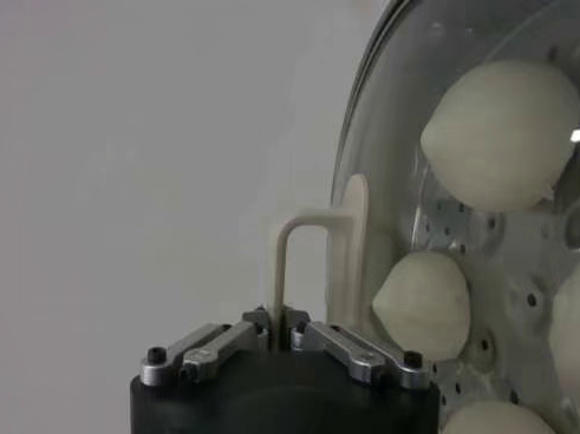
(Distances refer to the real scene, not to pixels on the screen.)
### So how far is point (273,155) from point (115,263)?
24.9 centimetres.

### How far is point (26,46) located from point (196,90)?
21.5 centimetres.

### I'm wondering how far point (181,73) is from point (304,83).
15.9 centimetres.

